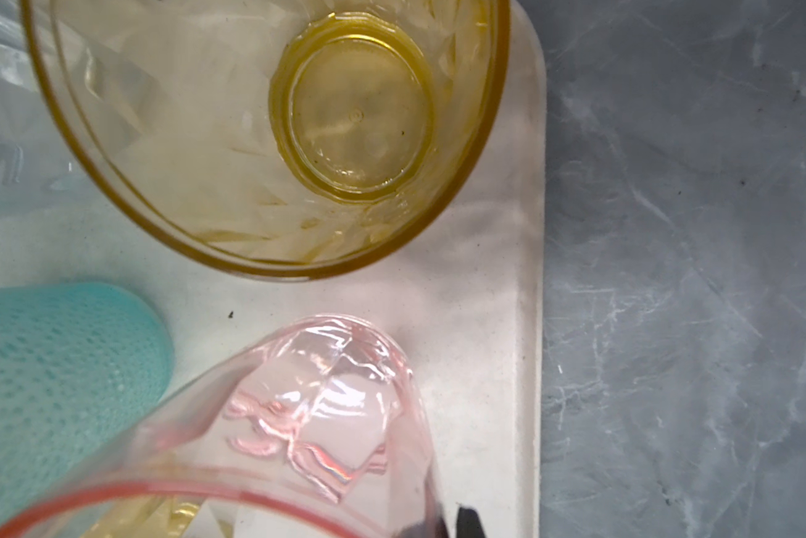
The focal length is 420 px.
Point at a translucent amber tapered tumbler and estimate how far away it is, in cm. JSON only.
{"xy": [273, 81], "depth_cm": 15.4}
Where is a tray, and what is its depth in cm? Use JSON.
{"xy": [453, 294], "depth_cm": 17.6}
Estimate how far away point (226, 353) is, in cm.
17.9
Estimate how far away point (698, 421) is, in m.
0.20
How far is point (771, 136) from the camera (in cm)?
17.0
